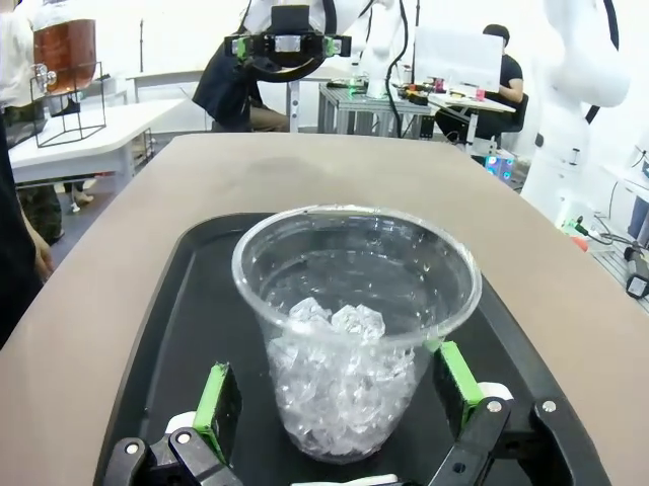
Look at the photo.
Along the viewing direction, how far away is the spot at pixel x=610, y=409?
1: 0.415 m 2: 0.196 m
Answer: 2
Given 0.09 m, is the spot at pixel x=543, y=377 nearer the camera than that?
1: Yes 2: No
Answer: 2
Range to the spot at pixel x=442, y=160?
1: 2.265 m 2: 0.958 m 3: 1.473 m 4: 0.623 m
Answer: 4
